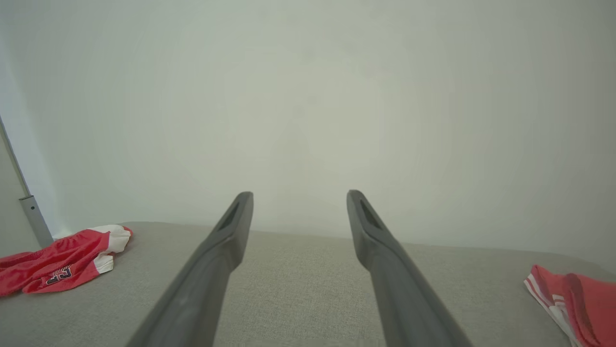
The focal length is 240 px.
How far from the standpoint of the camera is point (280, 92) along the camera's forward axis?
1.811 feet

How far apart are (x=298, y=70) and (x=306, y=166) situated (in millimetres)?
219

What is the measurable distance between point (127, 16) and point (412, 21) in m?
0.721

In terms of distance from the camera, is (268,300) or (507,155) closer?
(268,300)

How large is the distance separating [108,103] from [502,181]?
107.3 cm

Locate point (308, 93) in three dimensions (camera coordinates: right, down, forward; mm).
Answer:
(1, -221, 535)

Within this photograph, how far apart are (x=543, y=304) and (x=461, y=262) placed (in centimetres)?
10.5

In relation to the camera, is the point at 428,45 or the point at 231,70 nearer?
the point at 428,45

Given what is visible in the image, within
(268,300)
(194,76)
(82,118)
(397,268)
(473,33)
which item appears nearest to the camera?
(397,268)

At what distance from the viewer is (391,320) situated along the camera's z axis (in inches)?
2.55

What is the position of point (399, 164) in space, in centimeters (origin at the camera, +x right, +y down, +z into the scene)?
(20.5, -5.9, 52.4)

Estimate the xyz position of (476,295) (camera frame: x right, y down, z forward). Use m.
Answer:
(0.214, 0.132, 0.291)

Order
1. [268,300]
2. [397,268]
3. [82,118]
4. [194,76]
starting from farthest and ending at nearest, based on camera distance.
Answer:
[82,118]
[194,76]
[268,300]
[397,268]

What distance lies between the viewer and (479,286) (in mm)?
305

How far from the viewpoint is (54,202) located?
943 mm

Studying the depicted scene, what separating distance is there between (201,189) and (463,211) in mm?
684

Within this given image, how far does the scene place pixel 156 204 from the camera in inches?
30.21

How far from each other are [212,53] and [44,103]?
2.452 ft

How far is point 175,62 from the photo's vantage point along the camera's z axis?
60.5 centimetres

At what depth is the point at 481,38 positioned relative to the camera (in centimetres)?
42.3

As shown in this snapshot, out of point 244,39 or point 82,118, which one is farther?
point 82,118

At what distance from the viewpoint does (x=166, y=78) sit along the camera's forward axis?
62.5 cm

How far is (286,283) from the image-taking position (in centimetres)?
33.2
